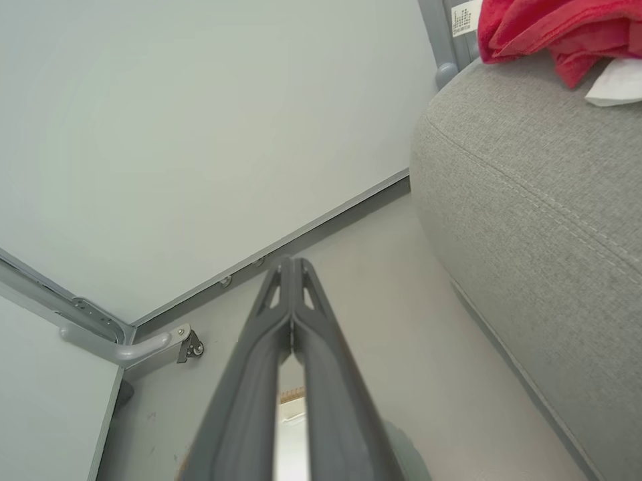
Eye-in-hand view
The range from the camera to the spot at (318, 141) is 653 mm.
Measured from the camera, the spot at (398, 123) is 667 mm away.
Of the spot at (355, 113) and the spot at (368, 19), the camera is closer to the spot at (368, 19).
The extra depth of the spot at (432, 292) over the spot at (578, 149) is 376 mm.
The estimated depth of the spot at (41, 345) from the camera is 593 mm.
